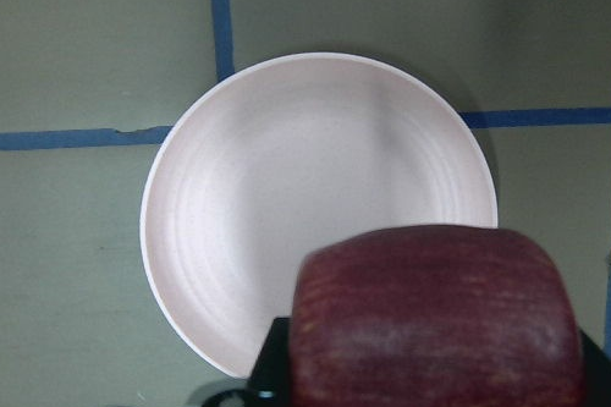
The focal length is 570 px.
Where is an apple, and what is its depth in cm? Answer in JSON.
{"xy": [438, 359], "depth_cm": 11.8}
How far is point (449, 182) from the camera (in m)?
0.34
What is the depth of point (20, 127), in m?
0.31
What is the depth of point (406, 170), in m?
0.34
